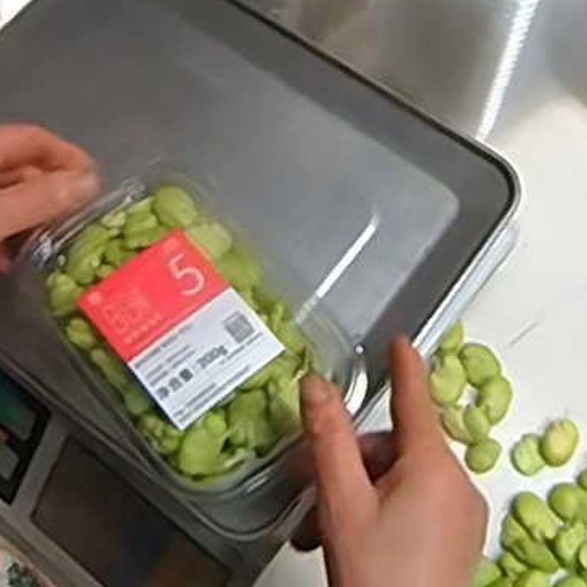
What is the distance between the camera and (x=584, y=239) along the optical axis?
607 mm

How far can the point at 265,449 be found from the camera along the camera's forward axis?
417 millimetres

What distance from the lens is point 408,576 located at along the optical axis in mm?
358

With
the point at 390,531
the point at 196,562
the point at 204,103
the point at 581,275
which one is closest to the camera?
the point at 390,531

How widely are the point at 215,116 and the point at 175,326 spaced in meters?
0.145

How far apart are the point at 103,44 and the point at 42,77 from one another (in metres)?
0.041

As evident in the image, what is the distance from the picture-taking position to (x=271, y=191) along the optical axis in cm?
50.0

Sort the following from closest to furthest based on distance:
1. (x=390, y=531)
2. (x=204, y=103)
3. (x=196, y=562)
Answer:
(x=390, y=531) < (x=196, y=562) < (x=204, y=103)

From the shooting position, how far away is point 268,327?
442 mm

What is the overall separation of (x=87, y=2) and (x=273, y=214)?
0.180 meters

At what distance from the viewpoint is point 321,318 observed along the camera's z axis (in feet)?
1.540

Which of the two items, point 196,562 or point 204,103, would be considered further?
point 204,103

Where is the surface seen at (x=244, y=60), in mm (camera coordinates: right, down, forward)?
(-28, -133, 525)

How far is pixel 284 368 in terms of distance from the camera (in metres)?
0.435

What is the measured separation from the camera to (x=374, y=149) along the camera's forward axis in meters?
0.500

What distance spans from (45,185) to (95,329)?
7.2cm

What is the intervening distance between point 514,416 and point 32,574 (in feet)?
0.967

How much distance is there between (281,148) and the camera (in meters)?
0.508

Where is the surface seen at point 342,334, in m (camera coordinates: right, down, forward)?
(0.024, 0.020, 0.469)

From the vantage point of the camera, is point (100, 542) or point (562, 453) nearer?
point (100, 542)

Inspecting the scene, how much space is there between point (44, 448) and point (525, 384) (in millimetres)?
284

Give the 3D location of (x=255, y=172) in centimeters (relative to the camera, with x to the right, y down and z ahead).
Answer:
(-2.1, -6.6, 50.4)

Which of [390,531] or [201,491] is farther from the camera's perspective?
[201,491]
